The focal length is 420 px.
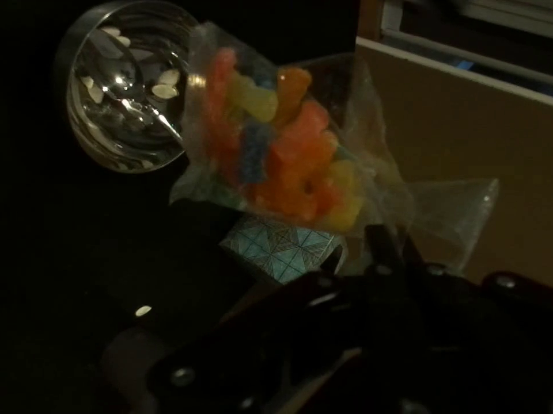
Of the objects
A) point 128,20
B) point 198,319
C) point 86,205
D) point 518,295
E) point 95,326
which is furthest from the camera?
point 198,319

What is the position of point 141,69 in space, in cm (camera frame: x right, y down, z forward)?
(-9.1, -9.4, 29.6)

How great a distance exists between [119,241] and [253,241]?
0.185 metres

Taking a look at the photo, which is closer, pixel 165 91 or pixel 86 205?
pixel 165 91

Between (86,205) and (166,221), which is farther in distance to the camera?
(166,221)

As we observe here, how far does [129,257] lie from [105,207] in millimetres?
76

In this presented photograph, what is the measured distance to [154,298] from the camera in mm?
521

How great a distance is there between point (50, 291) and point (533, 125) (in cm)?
68.7

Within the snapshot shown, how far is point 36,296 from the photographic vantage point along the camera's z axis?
1.249 ft

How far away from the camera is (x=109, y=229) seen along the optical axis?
411 millimetres

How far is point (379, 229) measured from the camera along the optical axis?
158 millimetres

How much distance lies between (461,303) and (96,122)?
10.28 inches

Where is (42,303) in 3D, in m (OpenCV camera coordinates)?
(-0.206, 0.086, 0.389)

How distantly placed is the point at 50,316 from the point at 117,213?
11.1 cm

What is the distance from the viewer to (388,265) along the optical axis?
0.129 m

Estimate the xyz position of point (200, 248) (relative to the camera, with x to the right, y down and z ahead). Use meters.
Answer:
(-0.098, 0.054, 0.552)

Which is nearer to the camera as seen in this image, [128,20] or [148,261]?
[128,20]

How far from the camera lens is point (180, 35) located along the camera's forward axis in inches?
11.65

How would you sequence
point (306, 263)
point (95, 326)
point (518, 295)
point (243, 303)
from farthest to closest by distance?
1. point (243, 303)
2. point (306, 263)
3. point (95, 326)
4. point (518, 295)

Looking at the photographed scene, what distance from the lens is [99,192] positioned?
38.1cm

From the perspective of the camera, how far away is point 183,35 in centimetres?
29.7

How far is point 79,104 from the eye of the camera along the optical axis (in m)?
0.277

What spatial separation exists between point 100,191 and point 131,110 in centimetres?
11.0
